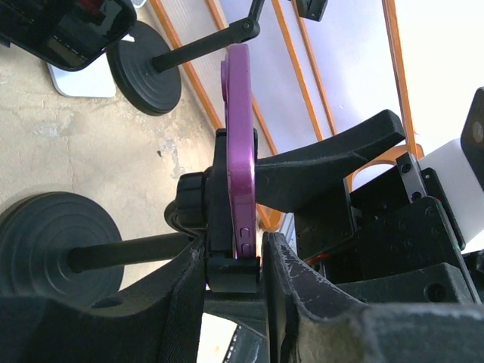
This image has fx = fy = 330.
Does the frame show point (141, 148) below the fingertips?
no
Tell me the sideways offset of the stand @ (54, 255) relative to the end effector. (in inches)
left: 5.8 inches
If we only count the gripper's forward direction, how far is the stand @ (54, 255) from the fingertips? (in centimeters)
approximately 4.4 centimeters
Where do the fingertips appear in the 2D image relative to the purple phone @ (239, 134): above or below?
below
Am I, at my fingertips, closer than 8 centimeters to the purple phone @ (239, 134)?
yes
